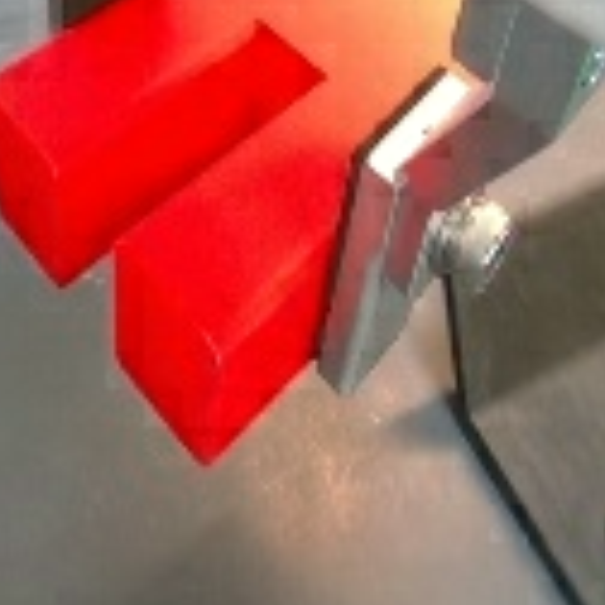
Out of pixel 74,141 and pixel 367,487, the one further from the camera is pixel 367,487.
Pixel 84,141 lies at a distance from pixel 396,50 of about 2.6 in.
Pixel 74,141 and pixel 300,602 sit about 5.0 in from each other.
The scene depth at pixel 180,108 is 5.8 in.
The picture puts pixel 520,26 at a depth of 4.3 in.
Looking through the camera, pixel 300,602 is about 8.5 in away.
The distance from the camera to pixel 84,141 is 5.2 in.
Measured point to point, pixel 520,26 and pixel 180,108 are 2.6 in apart.
